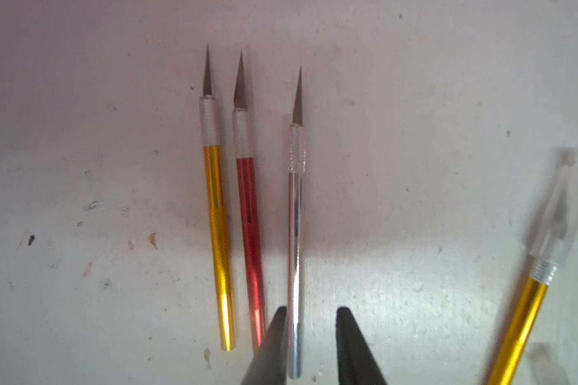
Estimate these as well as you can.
1. Along the gripper's pointing axis, does a displacement of 7.4 cm bring the fingertips beyond the plane level with the silver knife @ column 294, row 250?
Yes
2. The gripper should back off from the bare knives @ column 250, row 233; which way should it move sideways?
right
3. Does 7.9 cm of forward motion undershoot the bare knives @ column 250, row 233, in terms of where the gripper's fingertips end up?
No
